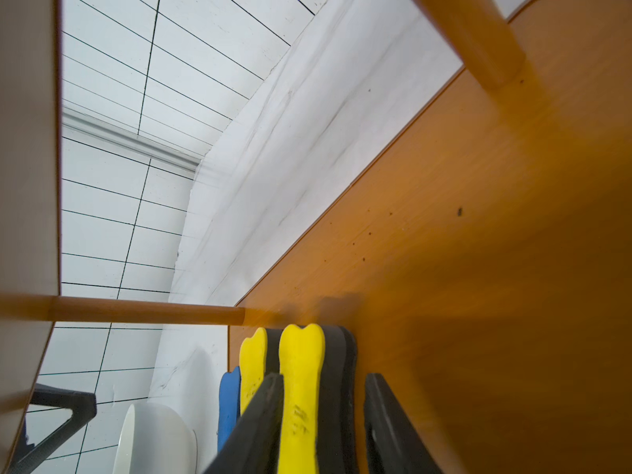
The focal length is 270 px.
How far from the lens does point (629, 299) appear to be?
63mm

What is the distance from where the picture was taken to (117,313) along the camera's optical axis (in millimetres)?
192

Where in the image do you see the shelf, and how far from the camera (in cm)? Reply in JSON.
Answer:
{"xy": [527, 246], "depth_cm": 8.2}

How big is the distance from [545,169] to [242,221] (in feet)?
0.965

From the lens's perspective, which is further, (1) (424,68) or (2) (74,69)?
(2) (74,69)

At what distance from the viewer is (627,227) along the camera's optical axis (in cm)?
6.6

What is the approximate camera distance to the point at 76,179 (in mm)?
593

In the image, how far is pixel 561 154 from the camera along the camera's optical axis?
80 millimetres

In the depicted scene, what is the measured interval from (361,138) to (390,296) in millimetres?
100

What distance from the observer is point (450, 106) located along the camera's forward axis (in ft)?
0.383

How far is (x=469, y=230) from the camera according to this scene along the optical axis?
0.322 ft

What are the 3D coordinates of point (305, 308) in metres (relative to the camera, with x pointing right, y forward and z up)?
(-0.006, 0.171, -0.043)

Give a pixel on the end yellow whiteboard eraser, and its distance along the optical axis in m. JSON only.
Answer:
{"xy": [301, 358], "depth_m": 0.126}

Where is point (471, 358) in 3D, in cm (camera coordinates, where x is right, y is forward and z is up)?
(5.3, 8.8, -3.9)

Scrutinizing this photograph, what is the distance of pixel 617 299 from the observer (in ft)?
0.212

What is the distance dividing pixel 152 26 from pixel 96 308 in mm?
351

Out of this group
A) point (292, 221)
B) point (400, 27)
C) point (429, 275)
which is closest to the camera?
point (429, 275)

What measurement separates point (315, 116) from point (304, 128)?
1.7 cm

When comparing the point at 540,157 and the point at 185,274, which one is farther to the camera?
the point at 185,274
